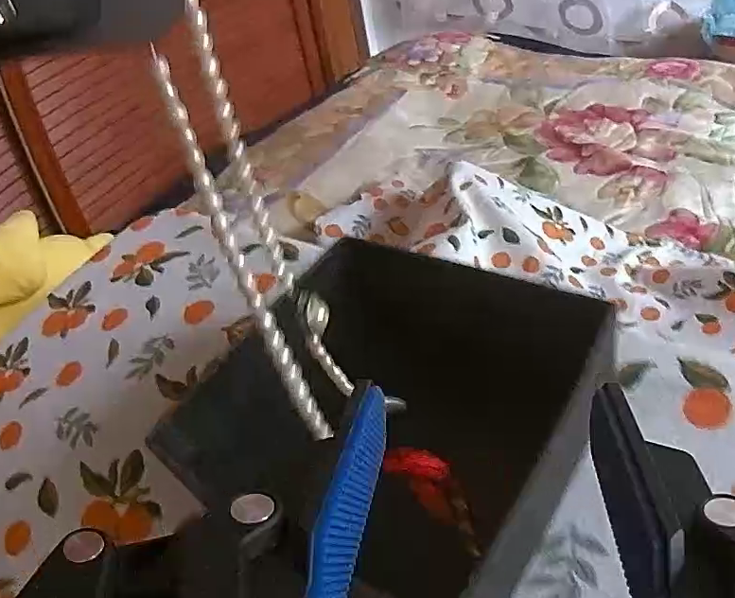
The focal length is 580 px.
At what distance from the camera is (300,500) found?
0.085 m

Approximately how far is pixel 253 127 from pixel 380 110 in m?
0.293

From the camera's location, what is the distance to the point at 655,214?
73.6 cm

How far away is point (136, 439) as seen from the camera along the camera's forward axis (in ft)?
0.912

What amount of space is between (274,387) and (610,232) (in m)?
0.611

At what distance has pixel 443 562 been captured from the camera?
7.60 inches

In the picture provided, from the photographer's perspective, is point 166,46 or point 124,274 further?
point 166,46

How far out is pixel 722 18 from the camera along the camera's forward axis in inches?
55.65

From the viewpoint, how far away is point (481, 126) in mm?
1064

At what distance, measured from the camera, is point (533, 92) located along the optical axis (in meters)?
1.128

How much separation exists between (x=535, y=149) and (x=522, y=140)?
1.69 inches

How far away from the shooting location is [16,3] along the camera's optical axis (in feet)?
0.263

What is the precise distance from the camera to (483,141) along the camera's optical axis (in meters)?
1.015

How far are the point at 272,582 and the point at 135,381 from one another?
0.875 feet

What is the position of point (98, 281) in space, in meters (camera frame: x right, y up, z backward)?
(-0.200, 0.009, -0.400)

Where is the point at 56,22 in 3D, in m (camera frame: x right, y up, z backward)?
(-0.060, 0.048, -0.087)

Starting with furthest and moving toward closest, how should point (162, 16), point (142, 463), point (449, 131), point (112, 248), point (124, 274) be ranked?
point (449, 131)
point (112, 248)
point (124, 274)
point (142, 463)
point (162, 16)

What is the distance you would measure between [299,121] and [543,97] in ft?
1.624

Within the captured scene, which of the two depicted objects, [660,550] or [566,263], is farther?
[566,263]

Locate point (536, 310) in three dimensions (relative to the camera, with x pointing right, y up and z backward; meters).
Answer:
(0.063, -0.005, -0.211)

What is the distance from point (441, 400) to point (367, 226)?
1.752 feet

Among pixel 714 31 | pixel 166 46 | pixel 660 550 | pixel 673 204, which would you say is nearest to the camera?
pixel 660 550

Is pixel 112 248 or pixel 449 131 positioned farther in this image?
pixel 449 131
